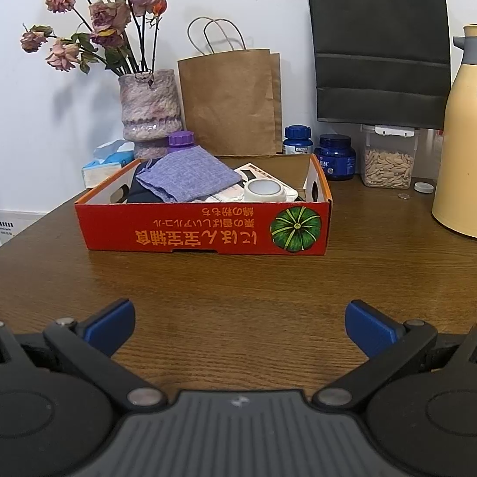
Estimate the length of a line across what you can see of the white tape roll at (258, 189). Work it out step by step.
True span ≈ 5.6 cm
Edge pixels: (244, 190), (284, 190)
Span in pixels = 284 - 244 = 40 px
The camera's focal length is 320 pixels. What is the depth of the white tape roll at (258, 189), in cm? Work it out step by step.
Distance = focal length * true span / span in pixels = 320 * 5.6 / 40 = 44.8 cm
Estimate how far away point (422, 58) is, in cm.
44.7
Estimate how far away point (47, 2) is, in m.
0.473
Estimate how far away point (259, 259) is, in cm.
38.0
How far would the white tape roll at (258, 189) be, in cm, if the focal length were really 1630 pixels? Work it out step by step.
Distance = focal length * true span / span in pixels = 1630 * 5.6 / 40 = 228.2 cm
